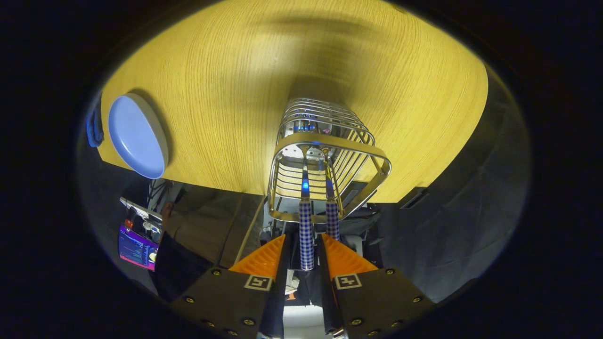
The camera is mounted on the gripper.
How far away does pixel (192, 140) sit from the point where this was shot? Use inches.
7.5in
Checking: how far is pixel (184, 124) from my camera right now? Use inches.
6.5in
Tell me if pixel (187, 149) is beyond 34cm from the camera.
no
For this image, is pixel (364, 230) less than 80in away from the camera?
yes
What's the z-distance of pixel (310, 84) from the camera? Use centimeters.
14.2cm
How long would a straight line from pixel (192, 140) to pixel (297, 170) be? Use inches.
7.2in
